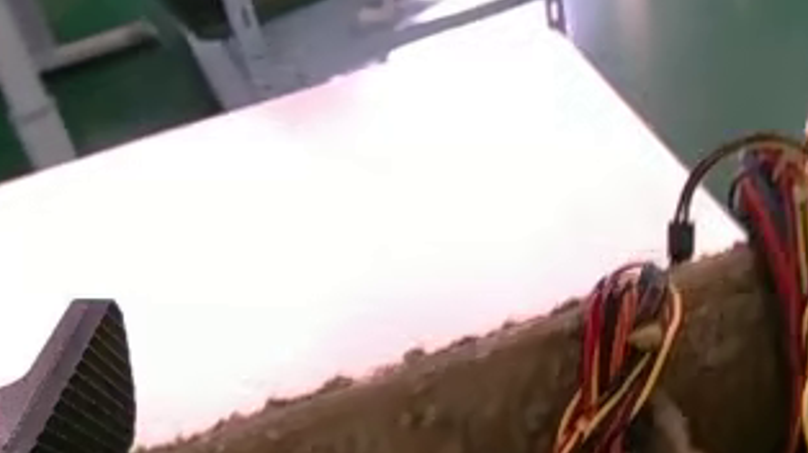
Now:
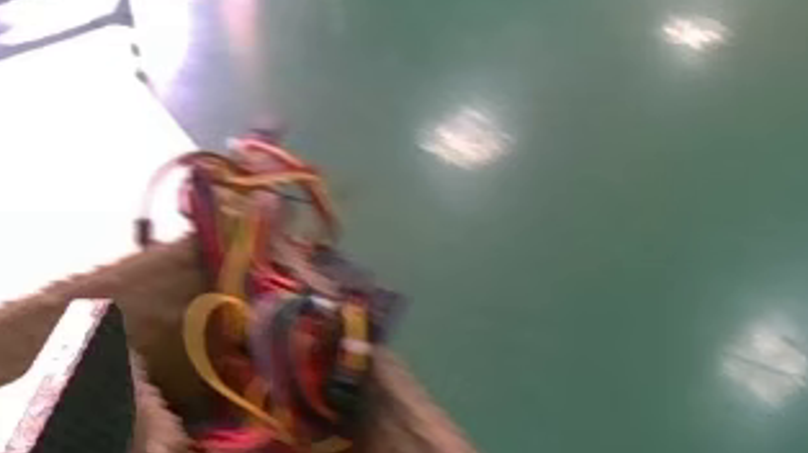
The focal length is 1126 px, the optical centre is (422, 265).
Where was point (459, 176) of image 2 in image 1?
out of view
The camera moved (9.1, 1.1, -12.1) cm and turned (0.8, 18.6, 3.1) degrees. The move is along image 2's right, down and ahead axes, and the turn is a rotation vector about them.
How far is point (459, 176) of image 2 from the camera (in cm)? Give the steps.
Match in image 1: out of view, so can't triangulate
Depth ≈ 195.3 cm
